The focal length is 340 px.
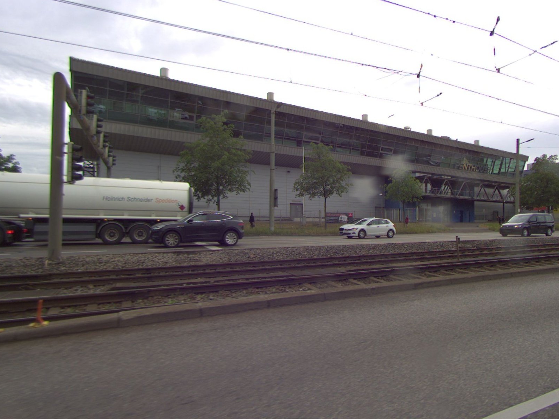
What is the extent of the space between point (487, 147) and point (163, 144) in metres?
63.8

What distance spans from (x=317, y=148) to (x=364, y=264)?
83.5ft

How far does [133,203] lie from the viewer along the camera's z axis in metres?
18.4

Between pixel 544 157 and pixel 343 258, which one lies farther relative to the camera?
pixel 544 157

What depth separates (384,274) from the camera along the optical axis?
912 centimetres

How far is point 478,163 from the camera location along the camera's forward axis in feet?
227

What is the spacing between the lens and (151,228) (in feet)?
61.6

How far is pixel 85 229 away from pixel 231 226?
730cm

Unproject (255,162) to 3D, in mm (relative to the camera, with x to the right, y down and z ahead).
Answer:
(-3397, -6482, 49732)

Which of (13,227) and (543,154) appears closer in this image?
(13,227)

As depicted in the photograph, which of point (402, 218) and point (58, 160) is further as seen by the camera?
point (402, 218)

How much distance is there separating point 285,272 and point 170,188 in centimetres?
1206

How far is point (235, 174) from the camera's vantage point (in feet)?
99.8

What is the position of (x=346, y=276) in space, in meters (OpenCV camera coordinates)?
(1.76, 1.67, 8.84)

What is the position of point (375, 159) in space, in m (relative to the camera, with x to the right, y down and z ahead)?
(15.68, -7.91, 55.56)

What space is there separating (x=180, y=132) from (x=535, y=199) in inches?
1887

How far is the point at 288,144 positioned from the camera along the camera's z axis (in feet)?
155

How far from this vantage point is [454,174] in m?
66.8

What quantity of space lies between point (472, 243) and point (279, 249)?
408 inches

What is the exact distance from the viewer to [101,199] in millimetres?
17856

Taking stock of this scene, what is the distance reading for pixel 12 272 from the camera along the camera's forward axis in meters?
9.51

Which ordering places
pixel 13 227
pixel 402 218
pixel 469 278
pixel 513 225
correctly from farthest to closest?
pixel 402 218, pixel 513 225, pixel 13 227, pixel 469 278

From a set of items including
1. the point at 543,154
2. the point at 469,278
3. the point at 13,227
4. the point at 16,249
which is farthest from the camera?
the point at 543,154
